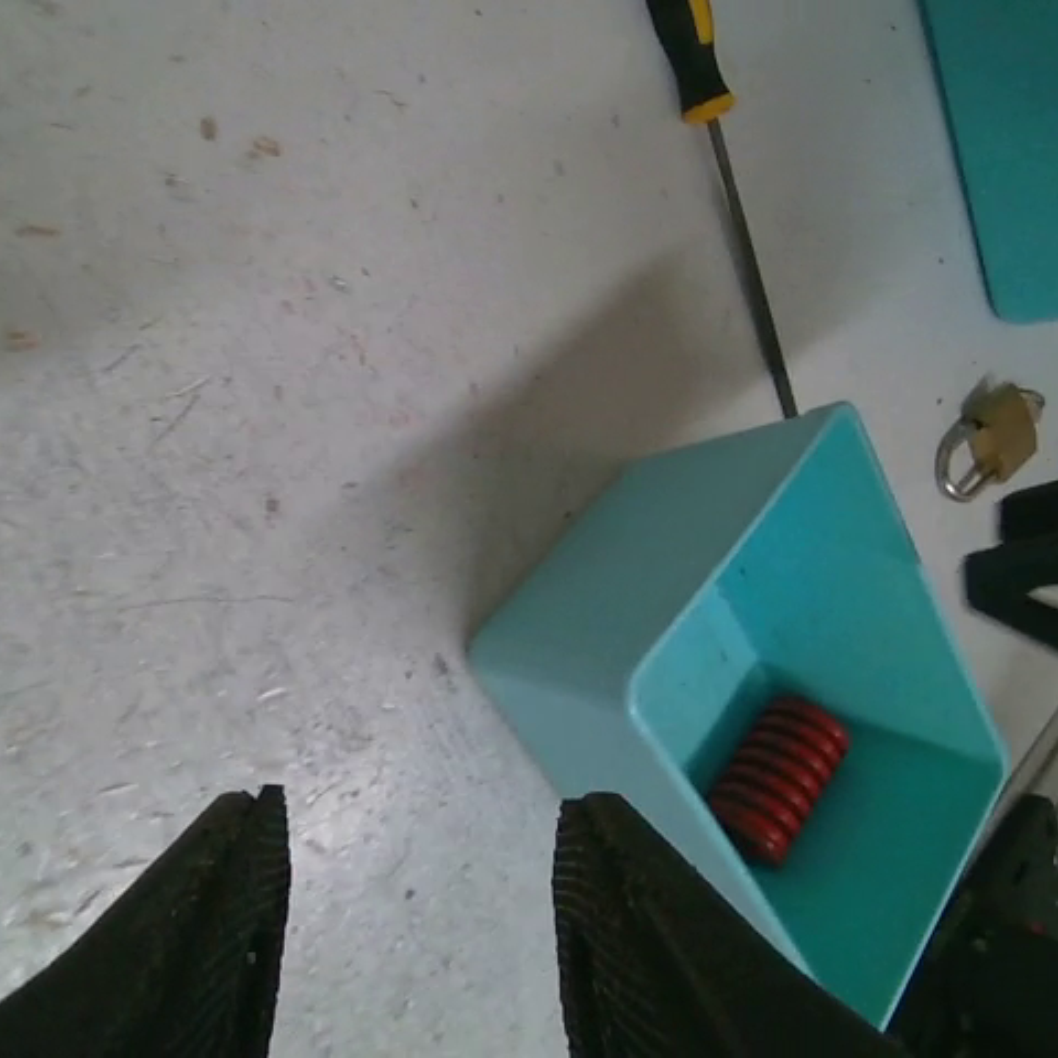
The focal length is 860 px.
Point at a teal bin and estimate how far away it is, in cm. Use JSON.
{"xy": [761, 605], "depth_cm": 29.1}
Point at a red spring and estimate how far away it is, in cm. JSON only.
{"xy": [768, 792], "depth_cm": 27.9}
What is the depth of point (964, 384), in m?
0.396
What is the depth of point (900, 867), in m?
0.255
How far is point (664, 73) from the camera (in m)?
0.285
